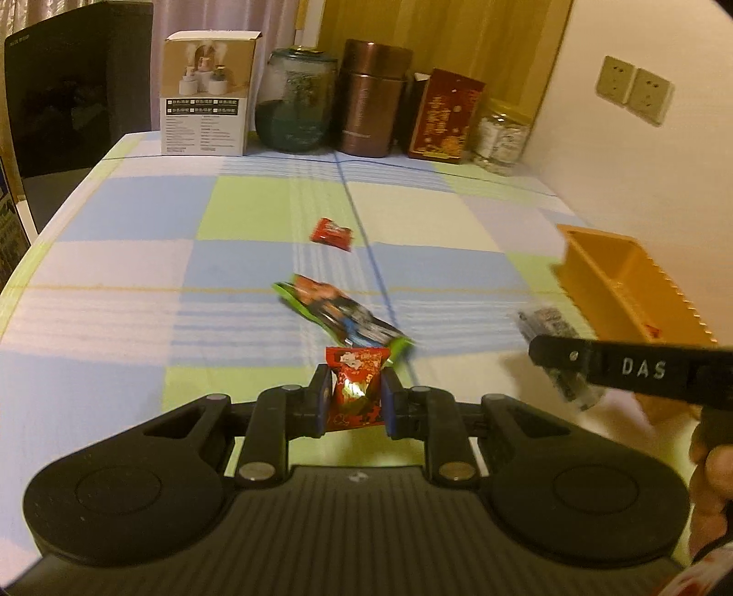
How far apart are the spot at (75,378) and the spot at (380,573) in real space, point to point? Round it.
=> 25 centimetres
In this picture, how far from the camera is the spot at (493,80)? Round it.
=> 56 centimetres
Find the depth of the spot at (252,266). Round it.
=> 30 centimetres
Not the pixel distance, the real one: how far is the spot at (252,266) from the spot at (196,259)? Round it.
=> 5 centimetres
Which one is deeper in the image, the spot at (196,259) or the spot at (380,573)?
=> The spot at (196,259)
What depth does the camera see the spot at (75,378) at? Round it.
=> 17 centimetres
